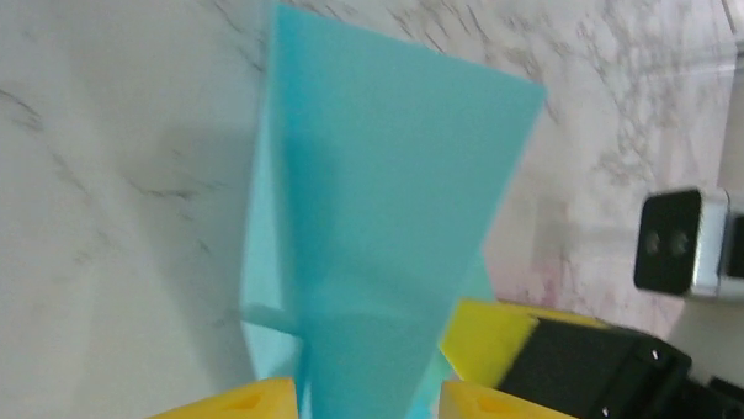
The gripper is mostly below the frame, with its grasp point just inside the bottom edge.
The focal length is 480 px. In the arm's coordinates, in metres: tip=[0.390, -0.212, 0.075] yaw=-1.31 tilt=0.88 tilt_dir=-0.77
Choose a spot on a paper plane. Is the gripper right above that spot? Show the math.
Paper plane: pixel (383, 232)
Where the gripper would land: (210, 337)
Error right in the picture ~ 0.038 m
Error up in the picture ~ 0.031 m
Picture right, in the arm's axes = (cos(yaw), sin(yaw)) = (cos(-1.31), sin(-1.31)) = (0.258, -0.966)
Picture up, in the arm's axes = (-sin(yaw), cos(yaw)) = (0.966, 0.258)
Move = error right * picture right + error up * picture up = 0.038 * (0.258, -0.966) + 0.031 * (0.966, 0.258) = (0.040, -0.029) m
Target = tip + move = (0.390, -0.212) + (0.040, -0.029) = (0.430, -0.241) m
Distance to move = sqrt(0.040**2 + (-0.029)**2) = 0.049 m
Lined up (within 0.02 m)? 0.049 >= 0.02, so no
